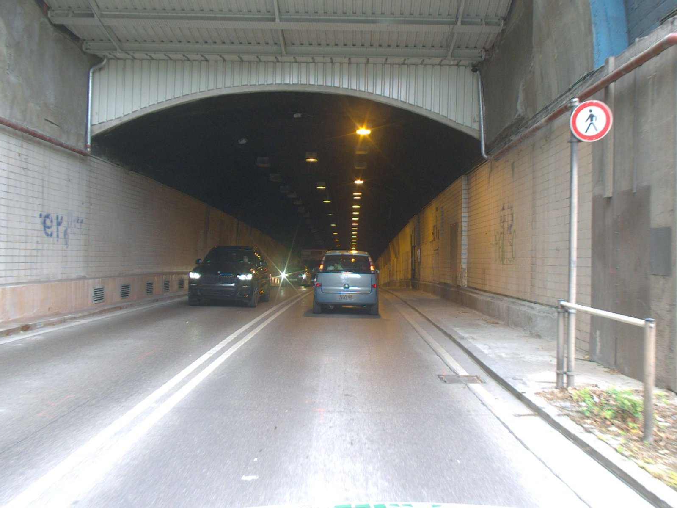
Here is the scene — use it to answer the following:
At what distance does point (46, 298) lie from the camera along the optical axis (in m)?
13.7

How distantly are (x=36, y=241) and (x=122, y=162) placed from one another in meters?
5.61

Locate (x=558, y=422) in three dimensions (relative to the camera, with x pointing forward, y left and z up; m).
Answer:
(6.27, -2.03, -1.48)

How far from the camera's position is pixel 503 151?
15.0 meters

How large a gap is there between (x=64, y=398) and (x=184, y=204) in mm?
20318

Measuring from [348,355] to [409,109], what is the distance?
324 inches

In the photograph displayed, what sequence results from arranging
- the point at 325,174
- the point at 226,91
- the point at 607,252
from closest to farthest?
the point at 607,252 < the point at 226,91 < the point at 325,174

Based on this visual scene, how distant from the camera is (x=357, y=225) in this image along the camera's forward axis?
5932 cm

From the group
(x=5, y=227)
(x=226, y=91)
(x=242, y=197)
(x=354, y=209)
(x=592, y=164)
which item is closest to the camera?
(x=592, y=164)

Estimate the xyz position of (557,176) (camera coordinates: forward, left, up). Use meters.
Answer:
(11.51, -3.71, 1.26)

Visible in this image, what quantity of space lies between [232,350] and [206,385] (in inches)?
107

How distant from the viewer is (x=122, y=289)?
18.2 metres

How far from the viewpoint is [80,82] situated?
1641cm

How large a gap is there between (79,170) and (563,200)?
11315mm

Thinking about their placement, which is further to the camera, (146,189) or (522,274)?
(146,189)

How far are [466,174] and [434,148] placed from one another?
1.23 metres

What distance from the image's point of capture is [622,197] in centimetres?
865

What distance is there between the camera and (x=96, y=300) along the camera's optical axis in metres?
16.3

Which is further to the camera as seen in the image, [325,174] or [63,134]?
[325,174]

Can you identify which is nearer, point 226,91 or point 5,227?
point 5,227

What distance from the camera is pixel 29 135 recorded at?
547 inches

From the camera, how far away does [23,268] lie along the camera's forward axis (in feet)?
45.4

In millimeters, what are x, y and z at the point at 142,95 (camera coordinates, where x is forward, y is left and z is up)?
(16885, 4814, 3715)
